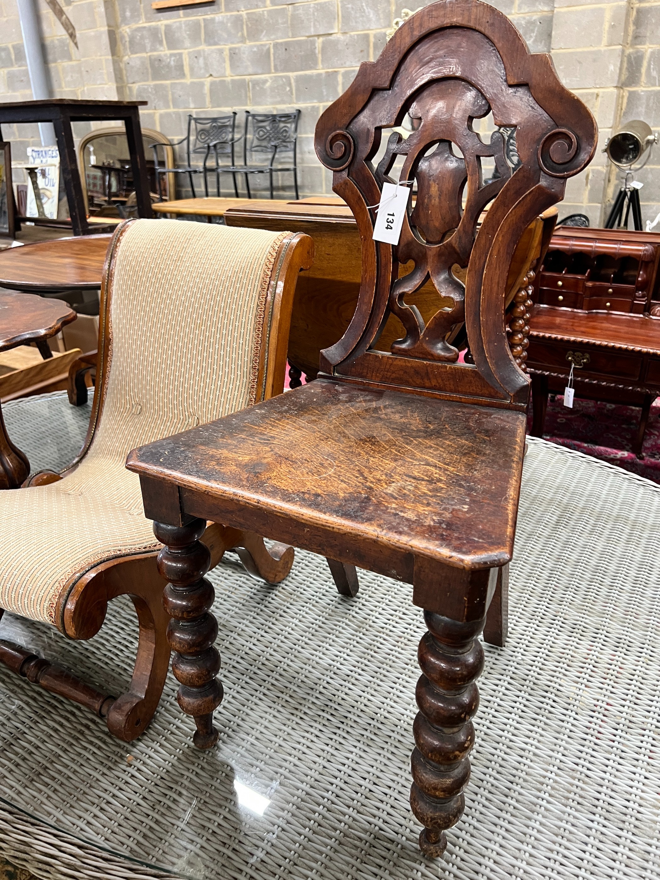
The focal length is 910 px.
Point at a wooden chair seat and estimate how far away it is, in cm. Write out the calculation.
Location: (360, 473)
Endpoints: (134, 452), (515, 487)
Span in the image = sqrt((515 - 134)**2 + (487 - 452)**2) = 383 px
Actual span ~ 45.2 cm
Distance from the camera = focal length * actual span / span in the image = 910 * 45.2 / 383 = 107.4 cm
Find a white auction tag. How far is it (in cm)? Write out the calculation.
Location: (391, 213)
Endpoints: (384, 242), (396, 185)
Span in the image = sqrt((396 - 384)**2 + (242 - 185)**2) = 58 px
Actual span ~ 8.1 cm
Distance from the camera = focal length * actual span / span in the image = 910 * 8.1 / 58 = 127.1 cm
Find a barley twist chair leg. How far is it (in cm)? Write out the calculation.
Location: (443, 725)
Endpoints: (433, 855), (452, 621)
Span in the image = sqrt((452 - 433)**2 + (855 - 621)**2) = 235 px
Actual span ~ 26.0 cm
Distance from the camera = focal length * actual span / span in the image = 910 * 26.0 / 235 = 100.7 cm
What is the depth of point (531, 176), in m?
1.170
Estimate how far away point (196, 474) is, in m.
1.062
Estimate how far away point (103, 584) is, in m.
1.162
